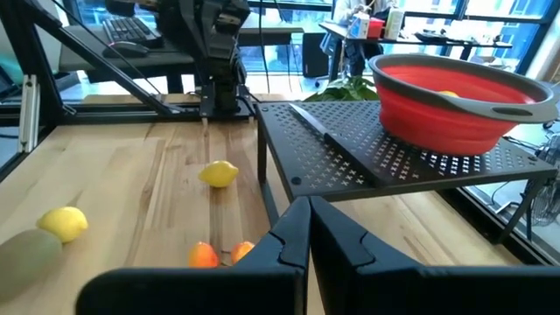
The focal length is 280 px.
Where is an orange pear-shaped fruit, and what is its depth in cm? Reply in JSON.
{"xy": [203, 257], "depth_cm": 32.6}
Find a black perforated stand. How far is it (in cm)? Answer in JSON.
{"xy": [415, 170], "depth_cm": 29.8}
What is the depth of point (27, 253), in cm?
29.0
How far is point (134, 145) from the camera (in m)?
0.56
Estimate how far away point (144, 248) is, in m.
0.36
